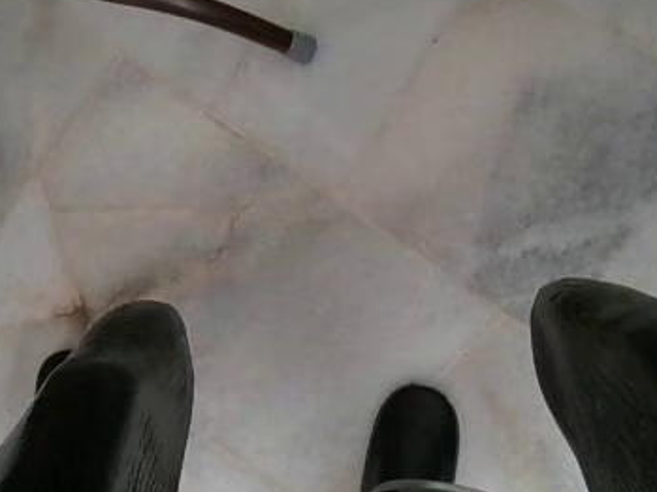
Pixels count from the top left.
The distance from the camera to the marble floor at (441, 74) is 27.1 inches.
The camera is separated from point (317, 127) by 27.3 inches.
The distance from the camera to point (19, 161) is 28.5 inches.
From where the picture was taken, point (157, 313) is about 3.9 inches away.
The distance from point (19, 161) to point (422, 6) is 16.2 inches.
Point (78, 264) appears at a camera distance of 27.7 inches.
